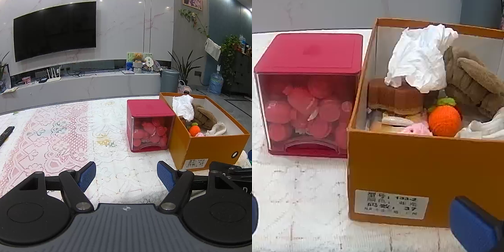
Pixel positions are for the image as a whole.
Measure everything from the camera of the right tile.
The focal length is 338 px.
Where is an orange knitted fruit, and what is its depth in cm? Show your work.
Pixel: (445, 120)
Opposite edges: (427, 116), (461, 116)
Apparent size = 461 - 427 = 34 px
Real size ~ 4.2 cm
Distance from the camera = focal length * real size / apparent size = 338 * 4.2 / 34 = 41.8 cm
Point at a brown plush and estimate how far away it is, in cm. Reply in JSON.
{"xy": [479, 83], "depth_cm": 38.6}
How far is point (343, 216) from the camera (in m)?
0.327
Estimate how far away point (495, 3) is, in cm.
160.0
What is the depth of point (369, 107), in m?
0.435
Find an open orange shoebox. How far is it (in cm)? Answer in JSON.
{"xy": [455, 176], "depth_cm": 27.4}
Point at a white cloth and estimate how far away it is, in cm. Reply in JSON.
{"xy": [421, 59], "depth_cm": 40.7}
